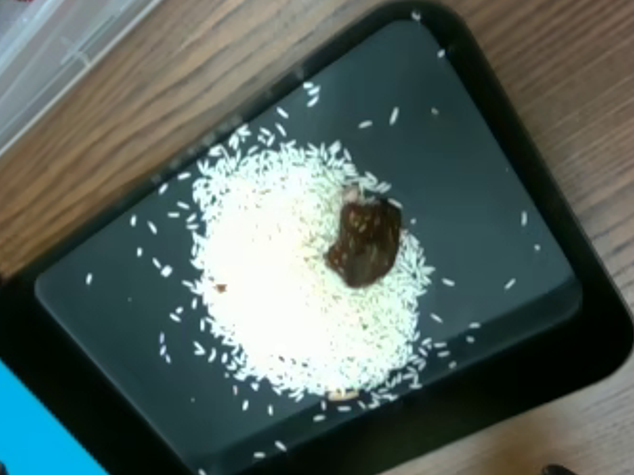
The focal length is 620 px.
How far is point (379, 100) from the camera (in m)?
0.274
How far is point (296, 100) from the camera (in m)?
0.280
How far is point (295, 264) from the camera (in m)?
0.314
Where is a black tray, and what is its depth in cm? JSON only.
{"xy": [147, 409], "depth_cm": 37.3}
